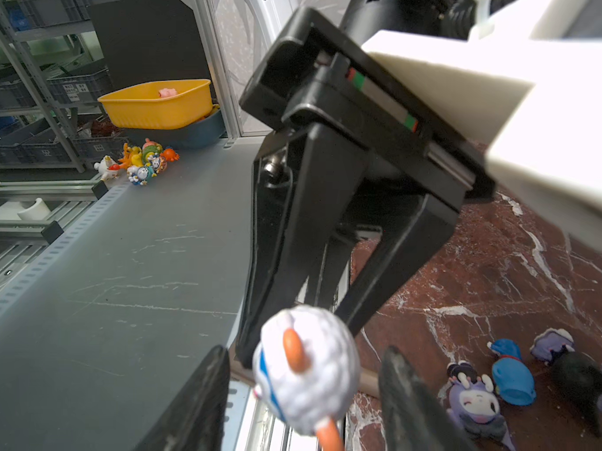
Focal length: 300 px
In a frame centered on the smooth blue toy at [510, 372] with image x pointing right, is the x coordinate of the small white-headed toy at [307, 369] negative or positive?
Negative.

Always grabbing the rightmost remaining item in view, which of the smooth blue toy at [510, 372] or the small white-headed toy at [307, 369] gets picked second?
The small white-headed toy.

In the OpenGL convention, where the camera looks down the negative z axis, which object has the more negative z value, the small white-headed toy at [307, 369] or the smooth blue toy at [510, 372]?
The smooth blue toy.

